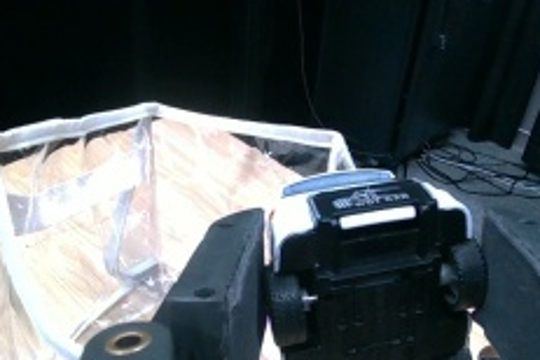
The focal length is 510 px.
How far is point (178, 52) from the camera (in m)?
1.548
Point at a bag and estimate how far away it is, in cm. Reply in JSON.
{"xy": [97, 192], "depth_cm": 37.0}
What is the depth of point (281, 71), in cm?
160.3
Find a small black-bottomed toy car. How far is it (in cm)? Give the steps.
Pixel: (377, 272)
Edges: (270, 309), (468, 309)
Span in the image = 468 - 270 = 198 px
Physical span: about 3.7 cm
Distance from the camera = focal length * physical span / span in the image = 510 * 3.7 / 198 = 9.5 cm
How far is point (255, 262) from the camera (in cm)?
9.0
